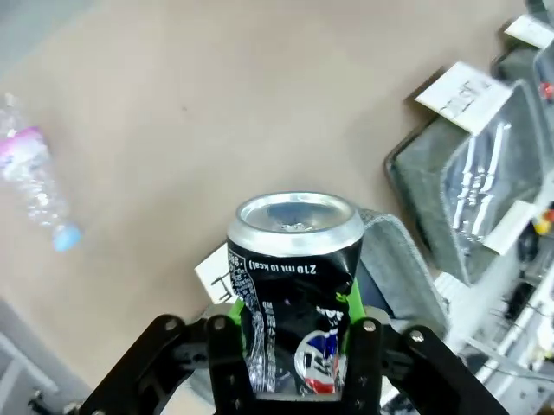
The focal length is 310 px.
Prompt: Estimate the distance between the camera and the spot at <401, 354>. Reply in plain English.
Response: The z-distance from the camera to the spot at <401, 354> is 10 cm.

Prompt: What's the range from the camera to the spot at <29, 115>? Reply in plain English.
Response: Measured from the camera, the spot at <29, 115> is 25 cm away.

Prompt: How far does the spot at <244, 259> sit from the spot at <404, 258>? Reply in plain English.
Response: The distance from the spot at <404, 258> to the spot at <244, 259> is 30 cm.

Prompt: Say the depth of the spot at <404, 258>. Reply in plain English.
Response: From the viewpoint of this photo, the spot at <404, 258> is 35 cm away.

